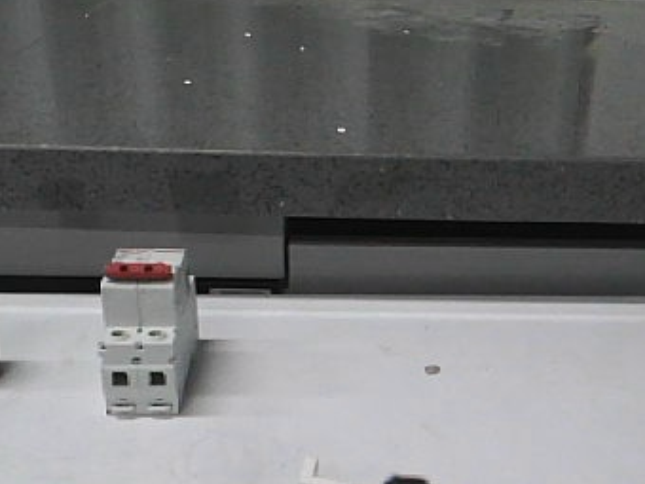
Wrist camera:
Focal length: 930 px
point <186, 264> depth (from camera): 484 millimeters
point <363, 353> camera depth: 526 millimeters
direct distance point <25, 391>–point <596, 171>: 337 millimeters
point <596, 171> distance from viewpoint: 538 millimeters
deeper of point <203, 306> and point <173, 446>: Point <203, 306>
